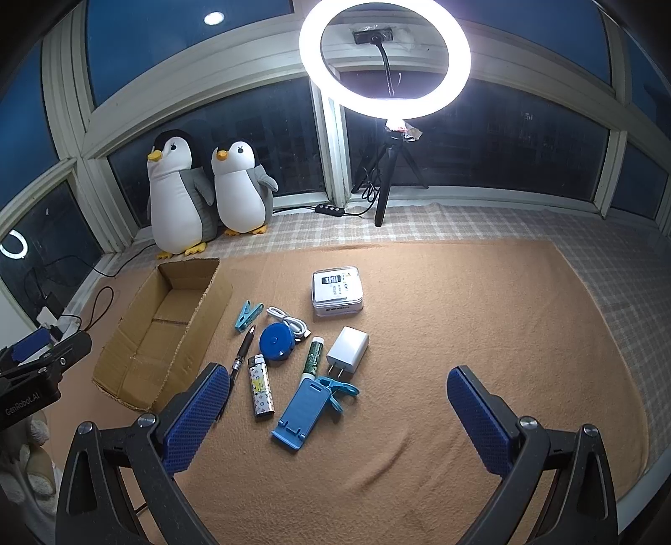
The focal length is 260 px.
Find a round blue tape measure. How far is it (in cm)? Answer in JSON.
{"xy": [276, 341], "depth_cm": 32.1}
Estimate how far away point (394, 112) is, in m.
0.36
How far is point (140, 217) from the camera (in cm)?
64.8
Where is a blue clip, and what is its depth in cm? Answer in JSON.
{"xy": [248, 317], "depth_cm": 36.5}
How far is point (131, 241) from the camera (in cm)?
65.2
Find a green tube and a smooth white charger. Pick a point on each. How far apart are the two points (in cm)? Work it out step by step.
Green tube: at (318, 343), depth: about 31.8 cm
Smooth white charger: at (350, 345), depth: about 30.2 cm
Offset in the image plane: about 4.0 cm
Depth offset = 31.8 - 30.2 = 1.6 cm
Distance = sqrt(offset in the image plane^2 + depth offset^2) = sqrt(4.0^2 + 1.6^2) = 4.3 cm
